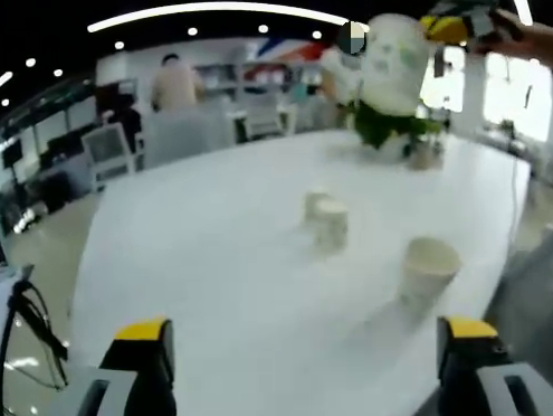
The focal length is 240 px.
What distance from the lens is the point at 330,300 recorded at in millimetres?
315

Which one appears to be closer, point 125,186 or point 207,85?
point 125,186

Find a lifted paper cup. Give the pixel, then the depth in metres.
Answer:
[392,57], 0.151 metres

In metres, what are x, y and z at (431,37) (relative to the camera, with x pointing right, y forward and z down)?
(0.136, 0.140, -0.161)

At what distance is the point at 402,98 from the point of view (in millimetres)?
160

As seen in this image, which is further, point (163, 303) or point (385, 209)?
point (385, 209)

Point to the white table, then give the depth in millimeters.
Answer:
[230, 282], 364 millimeters

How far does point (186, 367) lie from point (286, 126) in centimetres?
302.5

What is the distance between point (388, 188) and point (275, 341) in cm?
54.4

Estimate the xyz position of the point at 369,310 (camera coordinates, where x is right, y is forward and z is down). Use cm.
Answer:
(12.6, 28.9, 14.1)

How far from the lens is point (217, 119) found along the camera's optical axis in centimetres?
113.5

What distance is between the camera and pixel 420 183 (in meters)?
0.660

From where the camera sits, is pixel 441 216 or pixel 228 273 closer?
pixel 228 273

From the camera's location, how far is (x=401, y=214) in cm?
50.8

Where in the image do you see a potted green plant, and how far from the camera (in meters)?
[392, 131], 0.770 meters

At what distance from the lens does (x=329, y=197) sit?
43.8 cm

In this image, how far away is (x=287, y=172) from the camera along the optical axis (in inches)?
31.22

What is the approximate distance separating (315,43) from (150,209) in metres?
6.089

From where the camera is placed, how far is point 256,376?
221 millimetres

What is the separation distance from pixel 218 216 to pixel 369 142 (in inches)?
24.62
